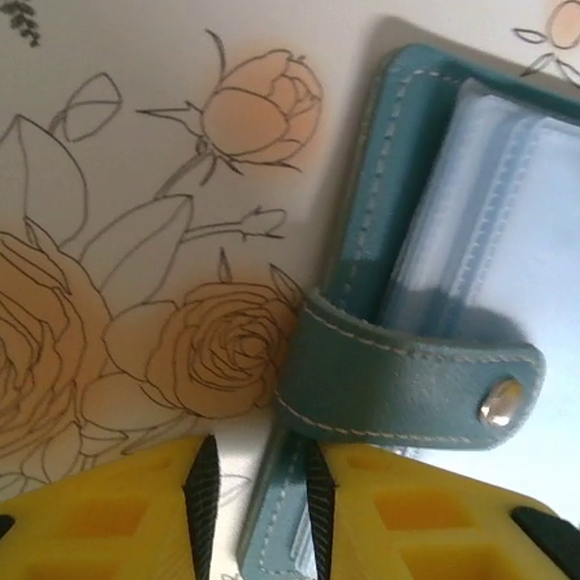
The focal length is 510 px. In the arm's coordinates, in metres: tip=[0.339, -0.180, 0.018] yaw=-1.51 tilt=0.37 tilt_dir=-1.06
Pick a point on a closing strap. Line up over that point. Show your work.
Closing strap: at (411, 381)
Where the gripper would land: (259, 452)
Gap right in the picture ≈ 0.020 m
Gap up in the picture ≈ 0.019 m
Picture right, in the arm's axes = (cos(yaw), sin(yaw)) = (cos(-1.51), sin(-1.51)) = (0.061, -0.998)
Picture up, in the arm's axes = (-sin(yaw), cos(yaw)) = (0.998, 0.061)
Move = gap right × picture right + gap up × picture up = 0.020 × (0.061, -0.998) + 0.019 × (0.998, 0.061) = (0.020, -0.019) m
Goal = tip + move = (0.339, -0.180) + (0.020, -0.019) = (0.359, -0.199) m
Length of the move = √(0.020² + (-0.019)²) = 0.028 m
Lined up already (within 0.02 m)? 0.028 ≥ 0.02, so no
